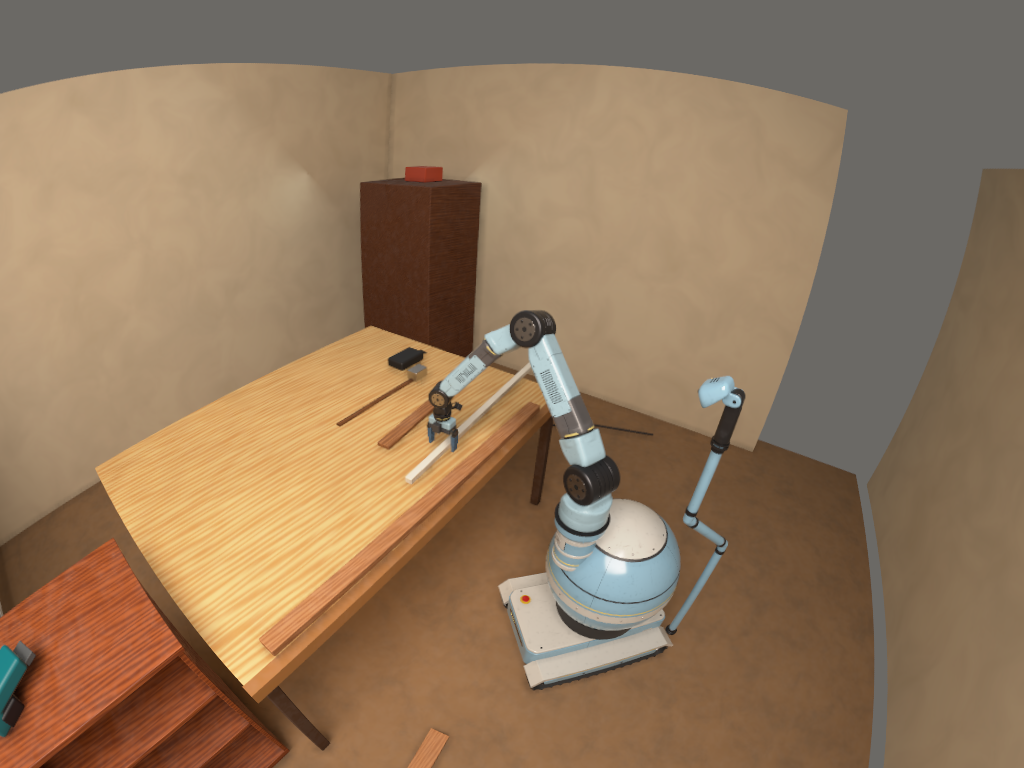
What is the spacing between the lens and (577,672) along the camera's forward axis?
1573mm

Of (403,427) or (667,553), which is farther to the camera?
(403,427)

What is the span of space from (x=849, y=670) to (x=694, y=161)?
10.454 ft

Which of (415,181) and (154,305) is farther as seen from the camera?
(415,181)

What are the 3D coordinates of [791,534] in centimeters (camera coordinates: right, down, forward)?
(180.6, 97.2, 243.4)

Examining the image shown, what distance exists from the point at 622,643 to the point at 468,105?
3.80 metres

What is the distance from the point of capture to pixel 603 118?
277.0cm

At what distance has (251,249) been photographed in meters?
2.93

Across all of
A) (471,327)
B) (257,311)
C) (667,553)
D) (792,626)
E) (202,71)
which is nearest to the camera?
(667,553)

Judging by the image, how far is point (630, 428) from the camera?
11.121 ft

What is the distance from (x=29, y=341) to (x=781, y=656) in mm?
4502

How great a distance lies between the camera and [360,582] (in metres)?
1.20

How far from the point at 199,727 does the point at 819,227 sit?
395.7cm

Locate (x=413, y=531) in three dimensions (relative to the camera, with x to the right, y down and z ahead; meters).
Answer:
(-0.320, 0.479, 1.396)

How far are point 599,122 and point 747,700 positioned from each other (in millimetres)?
3556

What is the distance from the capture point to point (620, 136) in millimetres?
2773

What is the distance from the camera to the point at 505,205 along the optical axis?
3.45 meters

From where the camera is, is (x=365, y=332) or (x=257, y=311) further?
(x=257, y=311)

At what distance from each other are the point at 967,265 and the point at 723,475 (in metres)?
2.35

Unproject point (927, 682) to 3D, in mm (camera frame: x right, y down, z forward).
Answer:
(1905, 1369, 1111)

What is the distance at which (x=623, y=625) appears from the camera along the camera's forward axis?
1.46 metres

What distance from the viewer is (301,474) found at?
156.1 cm

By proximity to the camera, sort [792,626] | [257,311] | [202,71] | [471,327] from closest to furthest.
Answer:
[792,626] → [202,71] → [257,311] → [471,327]
